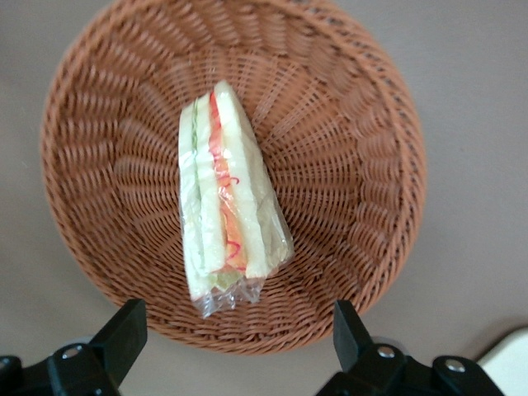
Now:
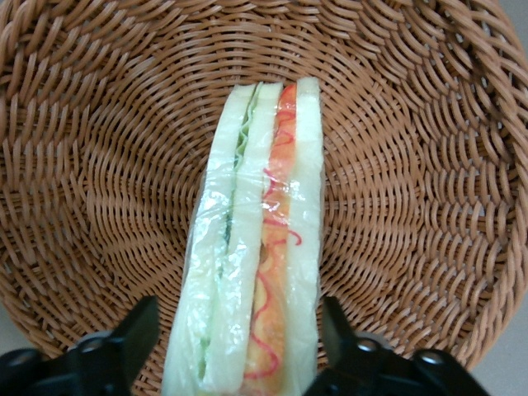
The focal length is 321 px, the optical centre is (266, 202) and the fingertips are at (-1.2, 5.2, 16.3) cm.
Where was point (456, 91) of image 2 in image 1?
[316, 44]
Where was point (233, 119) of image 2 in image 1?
[185, 129]
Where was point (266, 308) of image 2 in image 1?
[227, 224]
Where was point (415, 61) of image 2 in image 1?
[283, 36]
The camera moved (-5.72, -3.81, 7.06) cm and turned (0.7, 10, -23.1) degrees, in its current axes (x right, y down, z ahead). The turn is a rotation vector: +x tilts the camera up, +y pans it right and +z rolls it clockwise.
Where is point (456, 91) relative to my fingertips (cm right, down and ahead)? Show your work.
Same point in image 1: (316, 44)
Lens distortion: small
With the camera's turn undone = (316, 44) rotated by (-0.7, -10, 23.1) degrees = (316, 73)
Shift in x = 316 - 456 = -140 px
Pixels from centre = 316 - 266 = 50 px
Depth = (focal length × move right - pixels from centre × move ahead) / shift = (321 × (-5.72) - 50 × 7.06) / (-140) = (-1836.12 - 353) / (-140) = -2189.12 / (-140) = 15.6 cm
Right of the camera = (x - centre x) × depth / focal length = (456 - 266) × 15.6 / 321 = 9.2 cm
Down from the camera = (y - centre y) × depth / focal length = (91 - 202) × 15.6 / 321 = -5.4 cm
Offset = (right, down, depth) - fingertips = (9.2, -5.4, 15.6) - (-1.2, 5.2, 16.3) = (10.4, -10.6, -0.7) cm
Between the fingers? no
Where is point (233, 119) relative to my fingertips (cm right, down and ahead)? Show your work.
Same point in image 1: (185, 129)
Lens distortion: small
With the camera's turn undone = (185, 129) rotated by (-0.7, -10, 23.1) degrees = (161, 91)
Shift in x = 161 - 233 = -72 px
Pixels from centre = 161 - 266 = -105 px
Depth = (focal length × move right - pixels from centre × move ahead) / shift = (321 × (-5.72) - (-105) × 7.06) / (-72) = (-1836.12 - (-741.3)) / (-72) = -1094.82 / (-72) = 15.2 cm
Right of the camera = (x - centre x) × depth / focal length = (233 - 266) × 15.2 / 321 = -1.6 cm
Down from the camera = (y - centre y) × depth / focal length = (119 - 202) × 15.2 / 321 = -3.9 cm
Offset = (right, down, depth) - fingertips = (-1.6, -3.9, 15.2) - (-1.2, 5.2, 16.3) = (-0.4, -9.1, -1.1) cm
Between the fingers? no
